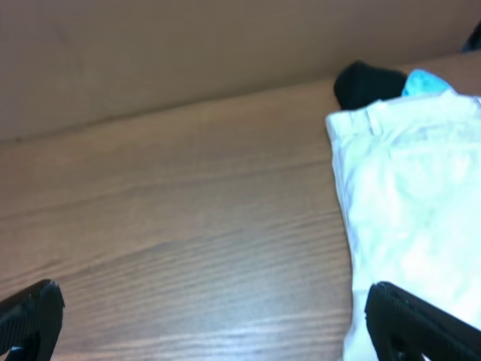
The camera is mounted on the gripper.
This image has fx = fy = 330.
(1) Depth to the beige shorts @ 427,202, please.
Solution: Roughly 38.1 cm.
(2) how far sideways is the beige shorts @ 427,202 from the tool tip
Solution: Right 25.1 cm.
